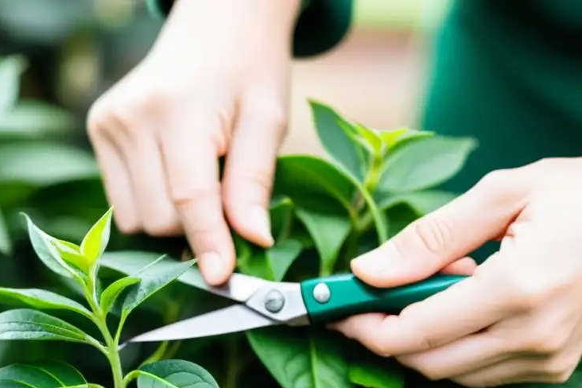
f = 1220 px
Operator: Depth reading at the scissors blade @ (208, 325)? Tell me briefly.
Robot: Around 0.520 m.
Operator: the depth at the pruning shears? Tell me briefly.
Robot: Roughly 0.513 m from the viewpoint.
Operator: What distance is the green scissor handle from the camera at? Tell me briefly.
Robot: Looks like 0.510 m.
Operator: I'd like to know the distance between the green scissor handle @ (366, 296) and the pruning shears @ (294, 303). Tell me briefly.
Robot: Best guess: 0.030 m.
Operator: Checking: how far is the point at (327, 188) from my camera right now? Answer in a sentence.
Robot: It's roughly 0.562 m from the lens.
